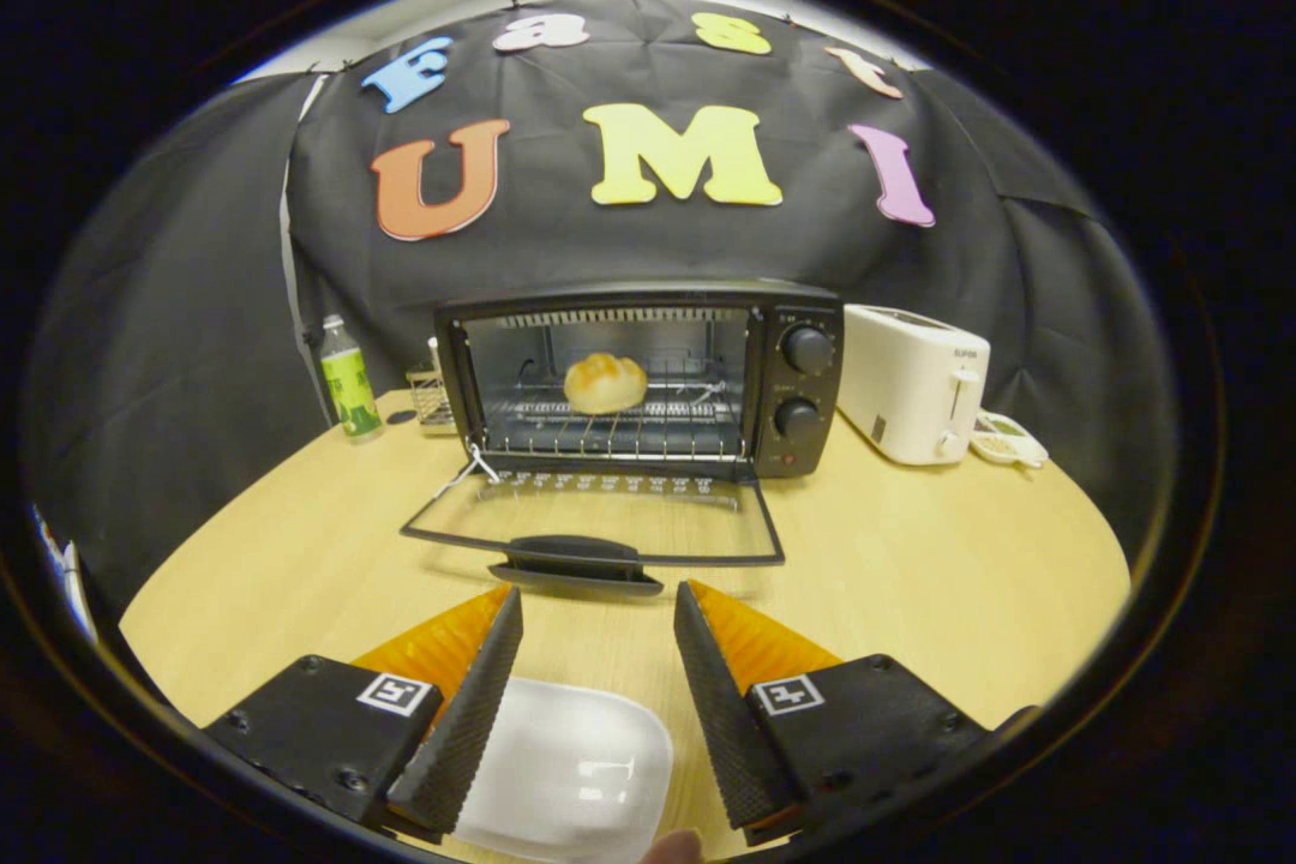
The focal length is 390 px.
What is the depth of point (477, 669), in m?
0.086
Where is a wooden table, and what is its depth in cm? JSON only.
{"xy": [904, 576], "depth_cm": 19.9}
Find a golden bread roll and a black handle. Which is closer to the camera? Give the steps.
Golden bread roll: pixel (605, 383), depth ≈ 33.0 cm
Black handle: pixel (577, 564), depth ≈ 22.5 cm
Depths: 22.5 < 33.0
Closer: black handle
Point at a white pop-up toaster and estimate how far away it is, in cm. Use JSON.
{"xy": [913, 382], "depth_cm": 27.8}
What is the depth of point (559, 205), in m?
0.563
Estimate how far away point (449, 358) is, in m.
0.318
